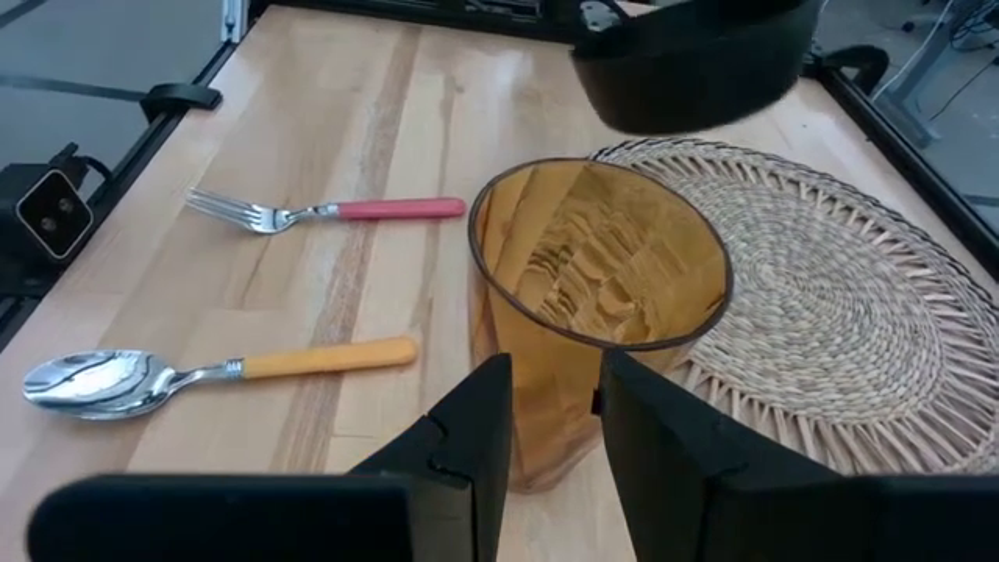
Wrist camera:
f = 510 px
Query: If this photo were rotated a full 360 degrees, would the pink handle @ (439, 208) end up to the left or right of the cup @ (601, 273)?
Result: left
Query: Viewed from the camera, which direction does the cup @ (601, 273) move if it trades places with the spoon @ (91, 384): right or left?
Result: left
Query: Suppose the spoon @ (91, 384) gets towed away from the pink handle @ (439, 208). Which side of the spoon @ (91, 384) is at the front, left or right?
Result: left
